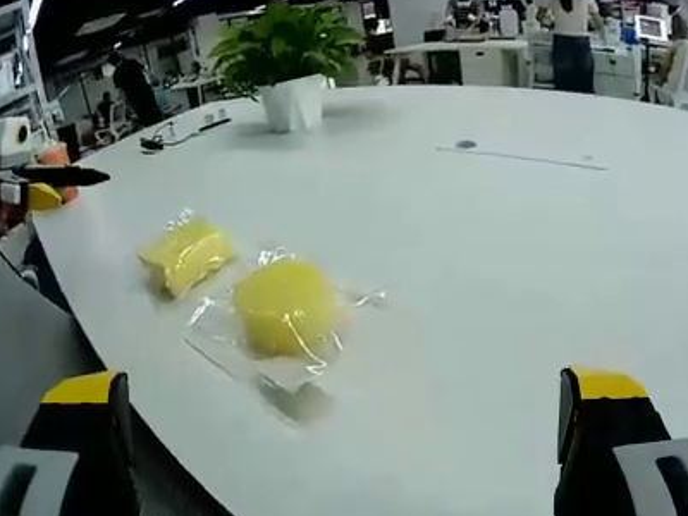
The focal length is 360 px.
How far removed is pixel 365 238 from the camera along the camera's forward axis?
398 mm

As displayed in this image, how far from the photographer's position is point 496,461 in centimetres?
17.5

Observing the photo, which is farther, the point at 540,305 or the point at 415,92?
the point at 415,92

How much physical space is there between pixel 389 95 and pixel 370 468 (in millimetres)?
1060

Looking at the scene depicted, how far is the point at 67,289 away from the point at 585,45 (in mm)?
2925

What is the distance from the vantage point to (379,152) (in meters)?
0.616

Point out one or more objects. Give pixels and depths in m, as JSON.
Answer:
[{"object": "plant", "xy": [286, 57], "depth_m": 0.714}]

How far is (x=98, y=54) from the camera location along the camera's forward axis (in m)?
4.694

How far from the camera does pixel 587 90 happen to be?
1974 millimetres

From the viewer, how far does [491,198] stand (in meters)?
0.418

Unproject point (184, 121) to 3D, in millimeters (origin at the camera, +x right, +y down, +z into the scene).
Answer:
(-688, -572, 1371)

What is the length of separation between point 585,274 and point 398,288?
0.580 feet

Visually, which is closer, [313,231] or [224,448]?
[224,448]

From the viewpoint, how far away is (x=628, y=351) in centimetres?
20.2

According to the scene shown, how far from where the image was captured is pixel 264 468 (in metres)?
0.198

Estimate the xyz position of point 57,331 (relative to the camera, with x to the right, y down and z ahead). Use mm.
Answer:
(-323, 94, 312)

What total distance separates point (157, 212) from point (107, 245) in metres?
0.111

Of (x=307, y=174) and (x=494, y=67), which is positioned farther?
(x=494, y=67)
